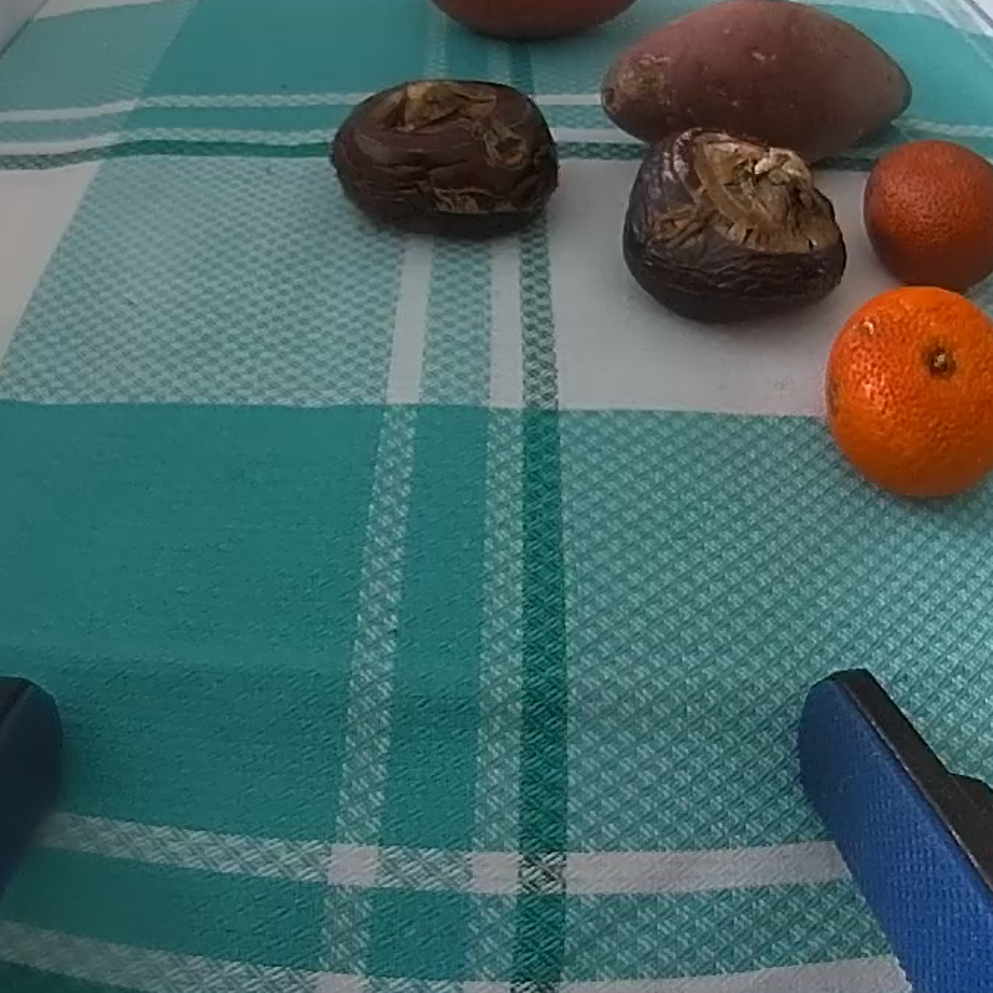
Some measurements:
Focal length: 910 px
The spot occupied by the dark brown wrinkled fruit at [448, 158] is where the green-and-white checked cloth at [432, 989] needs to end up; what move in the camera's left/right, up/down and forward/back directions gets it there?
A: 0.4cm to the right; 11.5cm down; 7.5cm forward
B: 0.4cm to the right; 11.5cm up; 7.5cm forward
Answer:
B
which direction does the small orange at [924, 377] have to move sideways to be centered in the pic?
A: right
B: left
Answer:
B
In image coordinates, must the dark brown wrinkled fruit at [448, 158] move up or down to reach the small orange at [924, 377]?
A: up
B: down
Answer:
B
